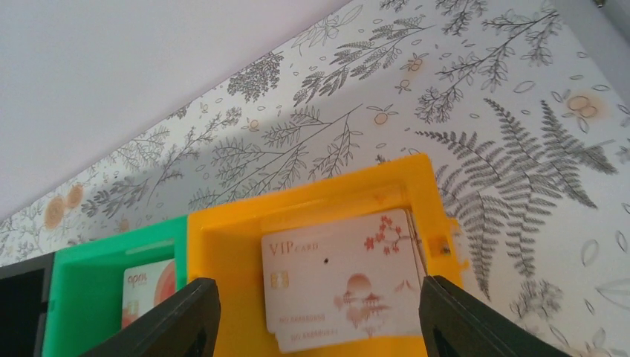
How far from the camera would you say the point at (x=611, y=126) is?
158 millimetres
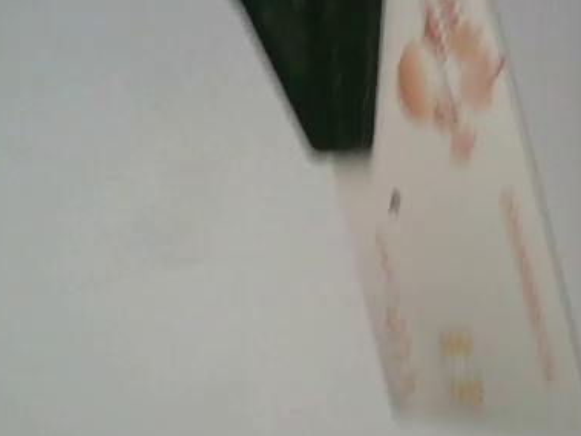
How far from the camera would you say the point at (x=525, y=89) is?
556 millimetres
